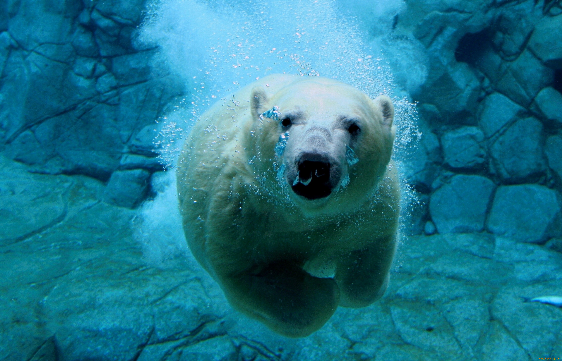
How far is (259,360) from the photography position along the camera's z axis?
4.16 m

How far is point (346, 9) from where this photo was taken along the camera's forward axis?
32.4 ft

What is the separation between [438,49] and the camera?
27.2 ft

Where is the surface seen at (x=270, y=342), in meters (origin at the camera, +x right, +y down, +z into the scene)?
(-0.12, 1.86, 4.38)

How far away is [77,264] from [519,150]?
8689 millimetres

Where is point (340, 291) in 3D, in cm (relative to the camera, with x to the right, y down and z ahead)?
(42, 78, 269)

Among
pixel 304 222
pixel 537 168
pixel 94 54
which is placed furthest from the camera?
pixel 94 54

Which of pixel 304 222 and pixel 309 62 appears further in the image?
pixel 309 62

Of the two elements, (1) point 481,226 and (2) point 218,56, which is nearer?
(1) point 481,226

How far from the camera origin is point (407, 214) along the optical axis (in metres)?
8.35

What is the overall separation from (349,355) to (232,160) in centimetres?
313

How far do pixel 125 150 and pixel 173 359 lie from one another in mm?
6623

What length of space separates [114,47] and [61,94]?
1.87m

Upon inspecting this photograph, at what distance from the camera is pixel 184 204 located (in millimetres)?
2713

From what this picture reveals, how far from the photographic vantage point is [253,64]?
7625 millimetres

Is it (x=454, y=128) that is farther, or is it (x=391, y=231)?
(x=454, y=128)

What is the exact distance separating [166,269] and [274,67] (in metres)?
4.08

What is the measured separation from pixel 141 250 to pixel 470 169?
23.0 feet

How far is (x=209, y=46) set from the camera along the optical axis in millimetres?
10289

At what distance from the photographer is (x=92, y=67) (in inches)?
381

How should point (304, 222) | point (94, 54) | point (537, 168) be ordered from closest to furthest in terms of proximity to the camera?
point (304, 222) < point (537, 168) < point (94, 54)

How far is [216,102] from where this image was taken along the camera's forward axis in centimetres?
362

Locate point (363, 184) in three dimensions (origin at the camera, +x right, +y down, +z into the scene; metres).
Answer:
(0.38, 0.02, 1.76)
